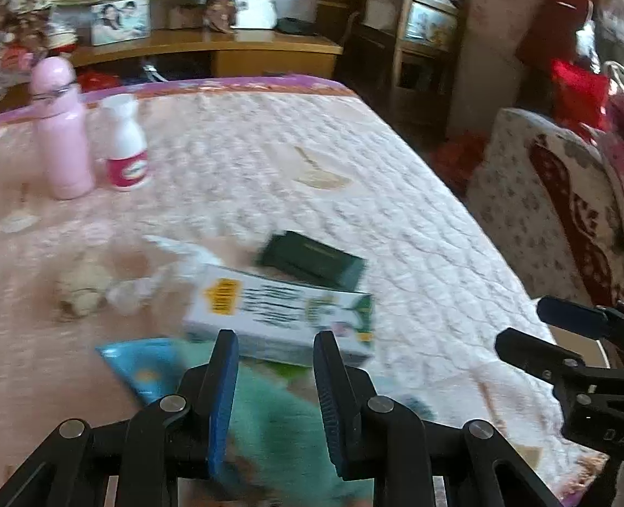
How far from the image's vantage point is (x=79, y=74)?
1004mm

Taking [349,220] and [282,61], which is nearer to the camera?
[349,220]

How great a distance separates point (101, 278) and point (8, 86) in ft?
4.357

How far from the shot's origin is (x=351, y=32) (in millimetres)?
1437

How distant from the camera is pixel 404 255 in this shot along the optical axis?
35.0cm

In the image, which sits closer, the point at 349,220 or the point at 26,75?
the point at 349,220

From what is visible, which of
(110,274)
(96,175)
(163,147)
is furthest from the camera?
(163,147)

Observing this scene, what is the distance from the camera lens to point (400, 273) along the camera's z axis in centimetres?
33.0

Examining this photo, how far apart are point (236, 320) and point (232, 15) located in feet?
4.992

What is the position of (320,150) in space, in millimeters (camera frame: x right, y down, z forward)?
(14, -149, 475)

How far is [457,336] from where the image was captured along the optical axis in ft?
0.946

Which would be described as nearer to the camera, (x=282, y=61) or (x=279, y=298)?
(x=279, y=298)

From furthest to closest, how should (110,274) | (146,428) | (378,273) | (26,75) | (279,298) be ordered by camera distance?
1. (26,75)
2. (378,273)
3. (110,274)
4. (279,298)
5. (146,428)

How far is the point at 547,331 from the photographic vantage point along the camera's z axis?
1.027 feet

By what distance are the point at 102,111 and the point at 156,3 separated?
135.6 cm

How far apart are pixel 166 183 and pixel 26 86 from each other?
3.896 ft

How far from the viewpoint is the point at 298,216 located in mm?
363

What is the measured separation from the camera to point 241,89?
0.607 metres

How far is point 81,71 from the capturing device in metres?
1.004

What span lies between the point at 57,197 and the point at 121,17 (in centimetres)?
127.6

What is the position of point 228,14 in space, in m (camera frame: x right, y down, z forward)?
(-0.332, -1.055, 1.180)

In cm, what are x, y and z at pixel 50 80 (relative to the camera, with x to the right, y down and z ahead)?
(-25.1, -17.5, 22.5)

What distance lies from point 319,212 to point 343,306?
174 mm
